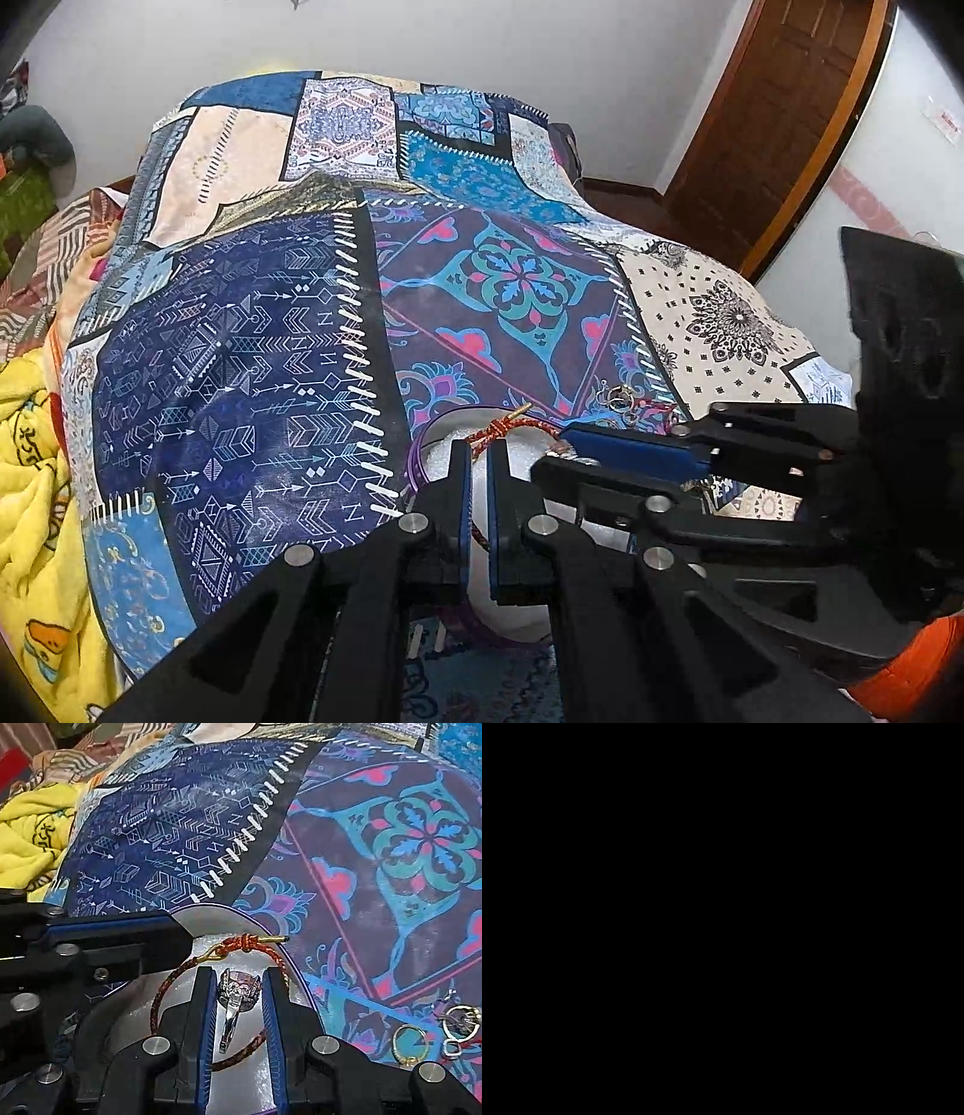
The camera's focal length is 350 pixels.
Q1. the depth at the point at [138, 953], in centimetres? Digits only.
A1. 11.2

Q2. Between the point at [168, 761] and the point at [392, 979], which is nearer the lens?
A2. point at [392, 979]

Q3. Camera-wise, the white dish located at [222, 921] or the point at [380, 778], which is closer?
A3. white dish located at [222, 921]

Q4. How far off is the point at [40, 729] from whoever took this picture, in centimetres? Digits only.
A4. 137.6

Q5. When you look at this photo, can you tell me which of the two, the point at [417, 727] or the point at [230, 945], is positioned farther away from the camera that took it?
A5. point at [417, 727]

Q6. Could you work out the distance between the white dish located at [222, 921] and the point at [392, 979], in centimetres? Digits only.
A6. 8.8

